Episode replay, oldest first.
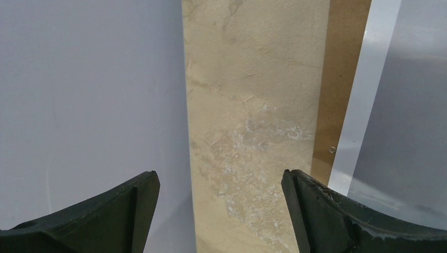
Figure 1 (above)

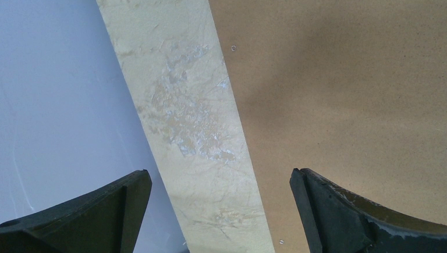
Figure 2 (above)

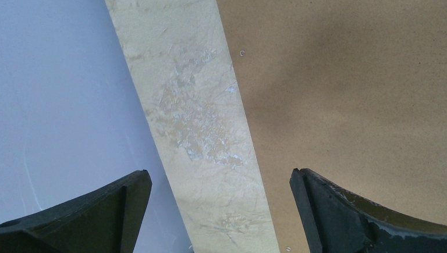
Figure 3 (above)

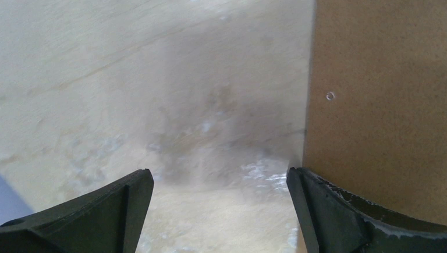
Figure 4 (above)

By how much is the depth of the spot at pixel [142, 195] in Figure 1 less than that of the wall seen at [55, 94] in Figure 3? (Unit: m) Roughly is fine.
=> 0.16 m
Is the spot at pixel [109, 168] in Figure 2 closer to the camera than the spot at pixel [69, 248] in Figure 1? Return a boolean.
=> False
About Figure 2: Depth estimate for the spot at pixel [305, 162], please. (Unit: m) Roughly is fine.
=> 0.21 m
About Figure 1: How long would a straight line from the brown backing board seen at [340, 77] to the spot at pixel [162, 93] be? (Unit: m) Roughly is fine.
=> 0.19 m
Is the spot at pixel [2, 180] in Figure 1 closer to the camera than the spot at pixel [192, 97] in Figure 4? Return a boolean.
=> False
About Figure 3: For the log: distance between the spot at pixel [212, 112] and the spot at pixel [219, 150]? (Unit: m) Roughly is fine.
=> 0.04 m
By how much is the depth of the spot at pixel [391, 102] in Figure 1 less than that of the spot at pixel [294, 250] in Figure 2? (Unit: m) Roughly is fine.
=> 0.12 m
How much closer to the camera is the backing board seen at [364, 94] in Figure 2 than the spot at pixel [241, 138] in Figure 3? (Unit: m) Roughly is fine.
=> 0.07 m
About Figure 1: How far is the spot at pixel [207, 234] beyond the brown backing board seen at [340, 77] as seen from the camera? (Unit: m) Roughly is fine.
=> 0.13 m
